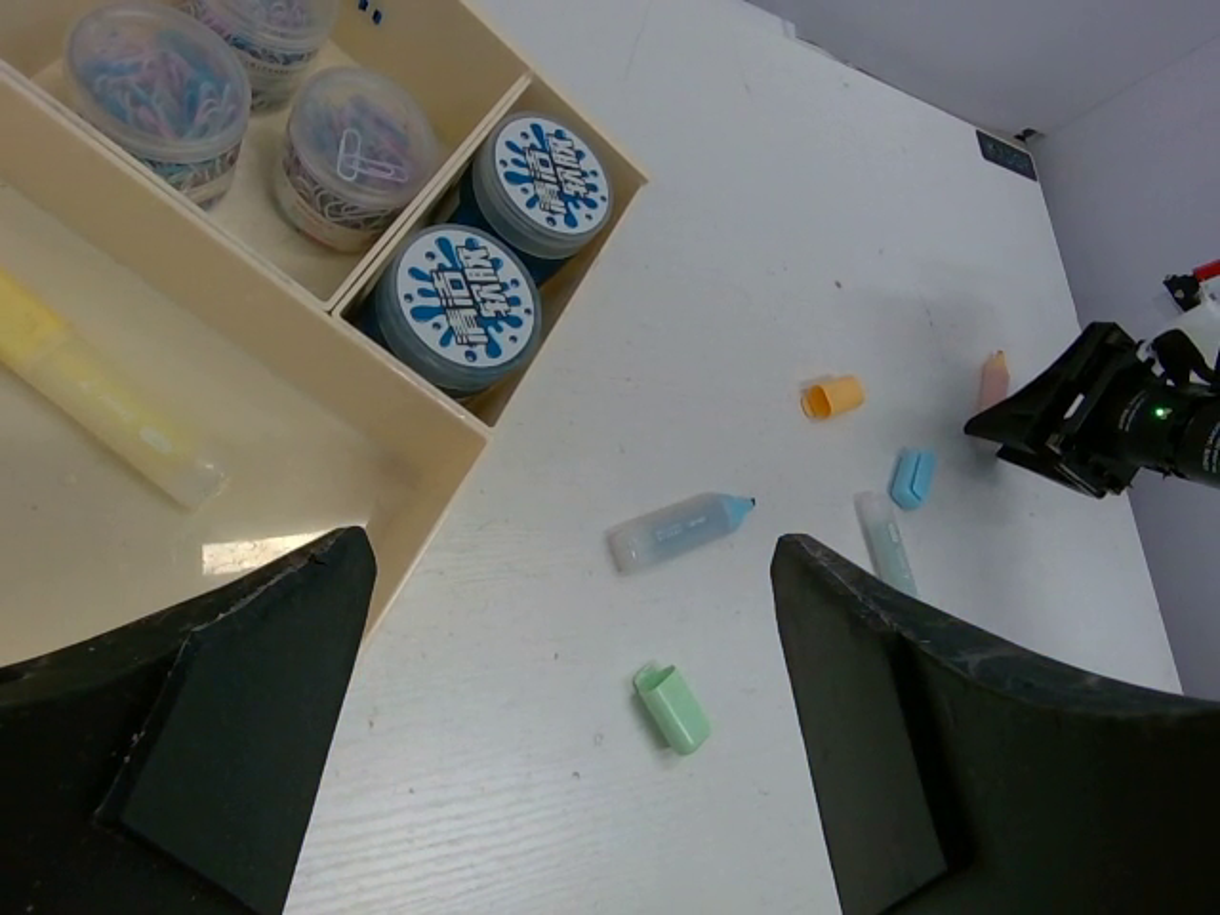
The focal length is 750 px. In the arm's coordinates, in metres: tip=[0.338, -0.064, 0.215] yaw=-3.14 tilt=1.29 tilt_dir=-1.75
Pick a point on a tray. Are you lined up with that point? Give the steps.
Tray: at (229, 286)
Spot straight below the gripper: (325, 643)
Error right in the picture ≈ -0.062 m
Error up in the picture ≈ 0.117 m
Picture right, in the arm's axes = (cos(yaw), sin(yaw)) = (cos(-3.14), sin(-3.14)) = (-1.000, -0.002)
Picture up, in the arm's axes = (-sin(yaw), cos(yaw)) = (0.002, -1.000)
Move = error right × picture right + error up × picture up = -0.062 × (-1.000, -0.002) + 0.117 × (0.002, -1.000) = (0.062, -0.117) m
Goal = tip + move = (0.338, -0.064) + (0.062, -0.117) = (0.400, -0.181) m
Distance to move = √(0.062² + (-0.117)²) = 0.132 m
Lined up (within 0.02 m)? 0.132 ≥ 0.02, so no
